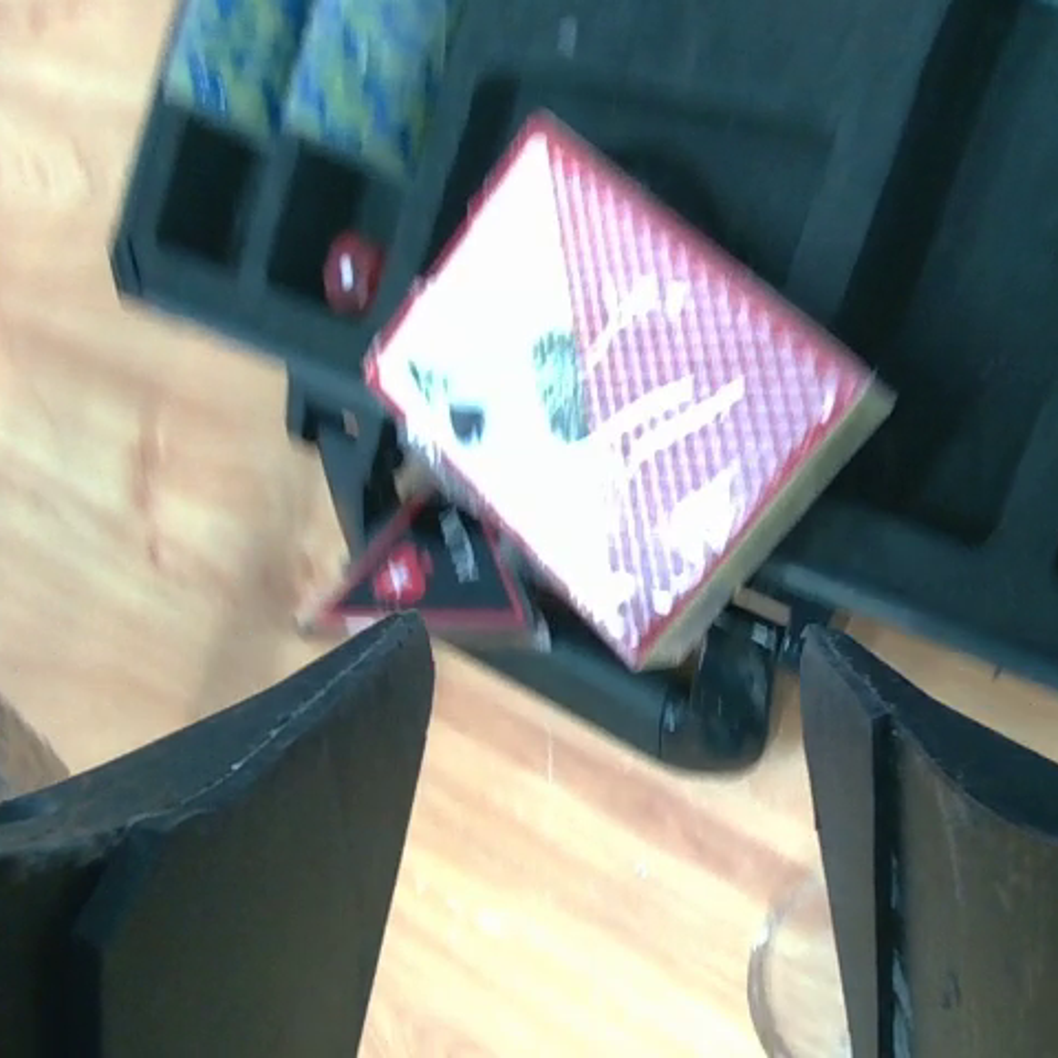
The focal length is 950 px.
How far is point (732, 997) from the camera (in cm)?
23.7
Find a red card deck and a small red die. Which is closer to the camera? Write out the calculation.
Red card deck: pixel (609, 384), depth ≈ 17.7 cm
Small red die: pixel (351, 270), depth ≈ 24.2 cm
Depths: 17.7 < 24.2
Closer to the camera: red card deck
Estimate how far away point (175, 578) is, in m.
0.338
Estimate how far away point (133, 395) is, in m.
0.353
